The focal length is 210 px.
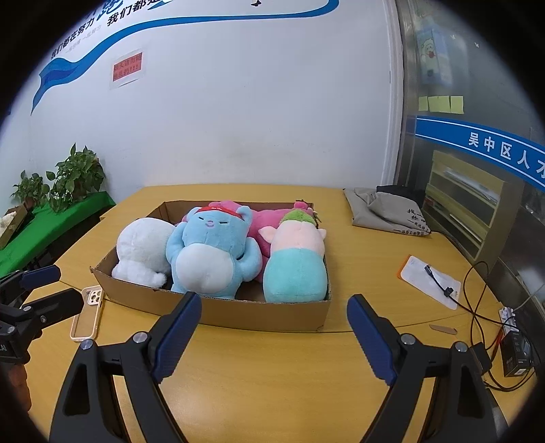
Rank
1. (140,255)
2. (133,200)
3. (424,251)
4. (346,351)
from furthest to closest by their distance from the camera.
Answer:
(133,200), (424,251), (140,255), (346,351)

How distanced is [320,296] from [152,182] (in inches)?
43.96

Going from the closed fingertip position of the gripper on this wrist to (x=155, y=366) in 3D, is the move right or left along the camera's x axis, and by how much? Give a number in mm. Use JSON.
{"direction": "left", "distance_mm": 44}

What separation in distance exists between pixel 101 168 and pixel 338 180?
1.431 metres

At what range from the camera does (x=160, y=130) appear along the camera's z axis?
87.1 cm

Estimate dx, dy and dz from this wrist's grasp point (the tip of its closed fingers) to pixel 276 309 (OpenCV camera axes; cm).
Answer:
(0.3, 7.1, 15.9)

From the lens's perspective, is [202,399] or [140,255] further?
[140,255]

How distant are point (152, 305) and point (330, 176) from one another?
925 mm

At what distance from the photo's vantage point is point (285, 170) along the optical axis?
974 millimetres

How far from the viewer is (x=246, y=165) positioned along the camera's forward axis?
96.9 centimetres

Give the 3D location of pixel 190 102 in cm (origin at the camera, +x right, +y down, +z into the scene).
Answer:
(-40.2, -64.0, 80.5)

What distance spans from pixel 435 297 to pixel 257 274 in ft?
1.357

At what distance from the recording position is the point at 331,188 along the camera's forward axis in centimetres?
98.9

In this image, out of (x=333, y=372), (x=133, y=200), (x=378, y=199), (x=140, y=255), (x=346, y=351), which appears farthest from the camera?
(x=133, y=200)

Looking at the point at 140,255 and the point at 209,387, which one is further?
the point at 140,255

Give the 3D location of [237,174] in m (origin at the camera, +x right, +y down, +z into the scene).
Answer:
(-0.175, -0.297, 0.994)

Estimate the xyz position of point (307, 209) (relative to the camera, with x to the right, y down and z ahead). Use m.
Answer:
(0.067, -0.051, 0.412)

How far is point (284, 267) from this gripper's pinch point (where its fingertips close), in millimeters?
172

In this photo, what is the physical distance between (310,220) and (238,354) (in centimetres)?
25.9

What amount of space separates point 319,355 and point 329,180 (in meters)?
0.865

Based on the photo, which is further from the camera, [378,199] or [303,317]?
[378,199]

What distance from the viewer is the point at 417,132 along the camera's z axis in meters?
0.751

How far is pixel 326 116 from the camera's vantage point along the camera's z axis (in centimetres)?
82.8

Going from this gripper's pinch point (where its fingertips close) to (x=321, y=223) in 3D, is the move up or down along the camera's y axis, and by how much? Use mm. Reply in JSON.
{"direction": "up", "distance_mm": 77}

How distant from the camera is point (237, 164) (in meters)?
0.967

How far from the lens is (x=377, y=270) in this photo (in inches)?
18.18

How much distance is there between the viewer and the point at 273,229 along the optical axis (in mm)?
404
